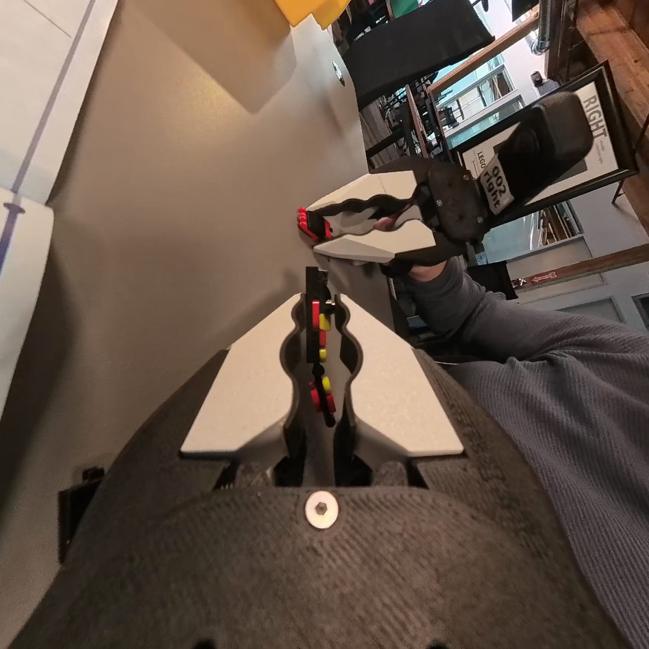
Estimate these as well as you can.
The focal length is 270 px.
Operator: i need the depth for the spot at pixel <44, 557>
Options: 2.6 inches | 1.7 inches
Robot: 2.6 inches
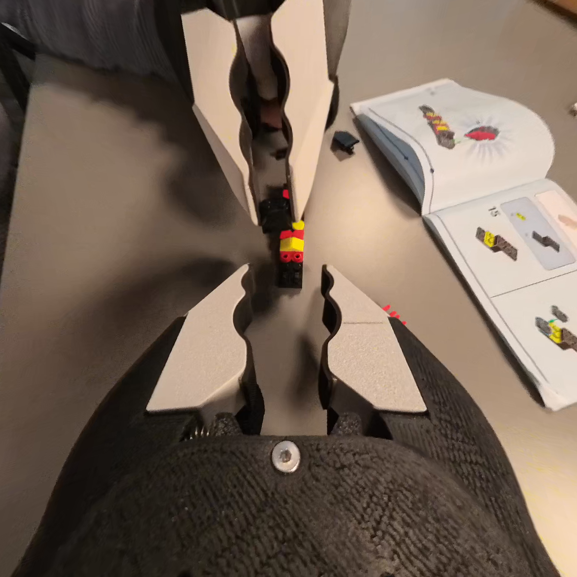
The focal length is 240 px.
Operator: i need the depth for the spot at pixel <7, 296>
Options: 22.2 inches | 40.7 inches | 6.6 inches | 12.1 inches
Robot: 6.6 inches
